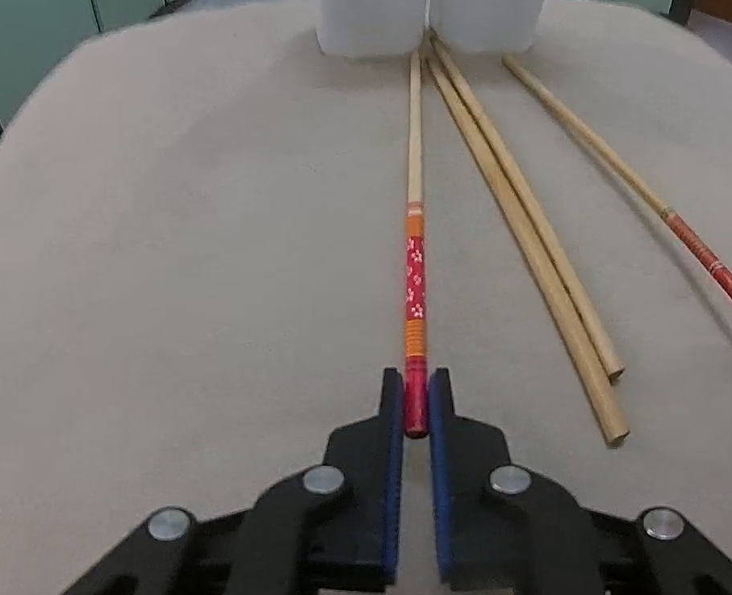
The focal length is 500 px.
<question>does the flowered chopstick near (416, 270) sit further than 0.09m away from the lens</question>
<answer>yep</answer>
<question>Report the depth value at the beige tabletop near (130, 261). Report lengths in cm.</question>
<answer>18cm</answer>
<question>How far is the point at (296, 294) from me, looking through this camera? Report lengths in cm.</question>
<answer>17cm</answer>
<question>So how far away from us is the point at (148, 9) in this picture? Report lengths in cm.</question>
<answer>152cm</answer>
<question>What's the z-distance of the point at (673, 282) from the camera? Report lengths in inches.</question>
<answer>6in</answer>
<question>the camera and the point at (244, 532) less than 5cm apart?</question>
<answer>nope</answer>
